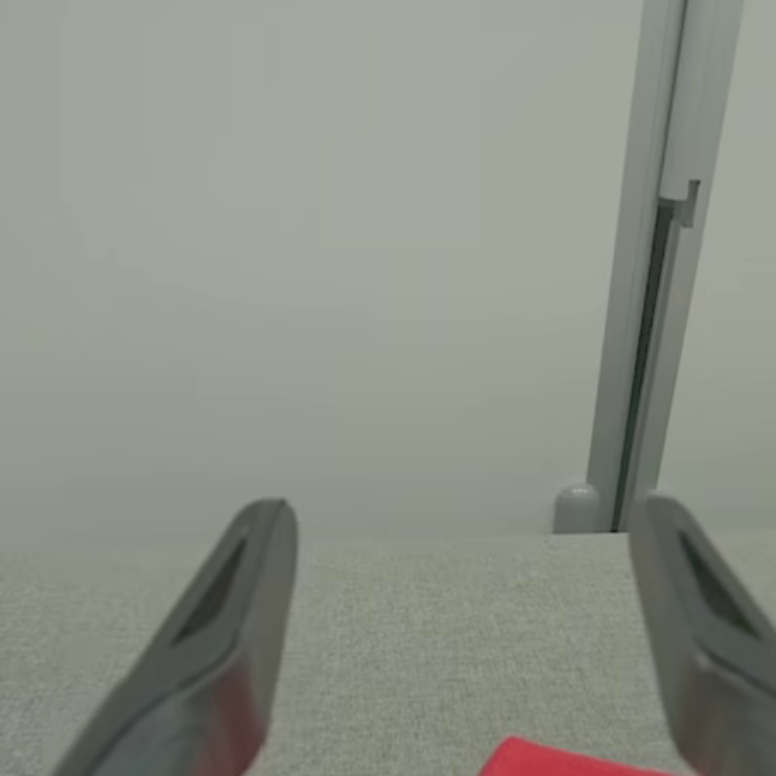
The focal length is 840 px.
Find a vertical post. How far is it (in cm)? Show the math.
Position in the image: (663, 167)
Edge pixels: (623, 163), (714, 178)
Size in pixels = √((714 - 623)² + (178 - 163)²) = 92 px
Real size ≈ 7.0 cm
Depth = focal length · real size / size in pixels = 840 · 7.0 / 92 = 63.9 cm
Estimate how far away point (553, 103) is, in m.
0.616
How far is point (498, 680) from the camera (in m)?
0.312
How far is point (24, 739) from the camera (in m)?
0.274
